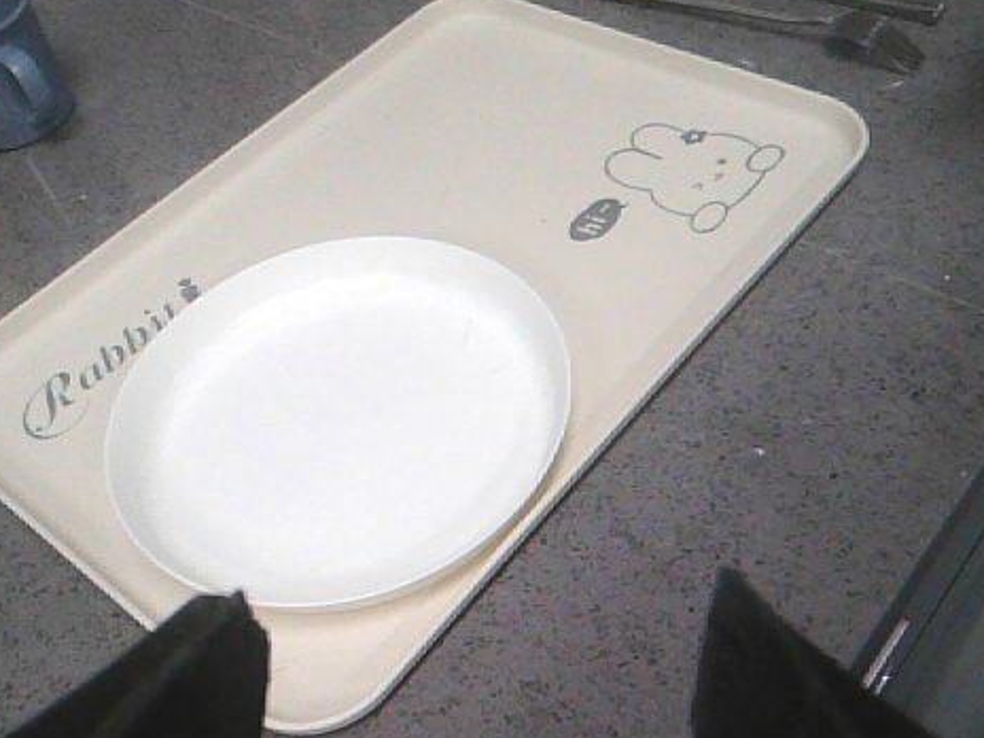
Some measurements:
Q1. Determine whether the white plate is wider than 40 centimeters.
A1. No

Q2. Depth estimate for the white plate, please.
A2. 42.0 centimeters

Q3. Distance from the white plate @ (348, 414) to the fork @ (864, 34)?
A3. 33.3 centimeters

